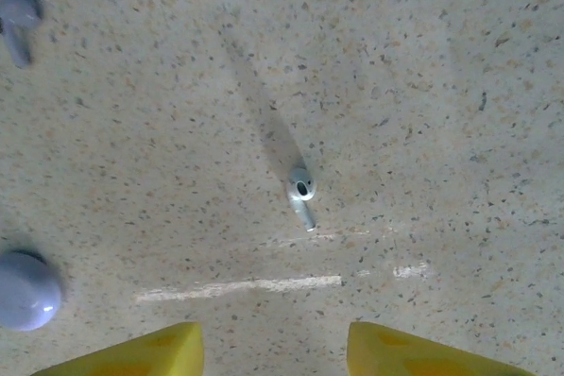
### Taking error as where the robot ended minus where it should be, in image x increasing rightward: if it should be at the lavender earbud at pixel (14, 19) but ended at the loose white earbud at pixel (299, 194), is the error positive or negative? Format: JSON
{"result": "positive"}

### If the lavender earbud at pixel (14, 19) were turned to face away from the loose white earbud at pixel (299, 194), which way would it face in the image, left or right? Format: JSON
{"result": "left"}

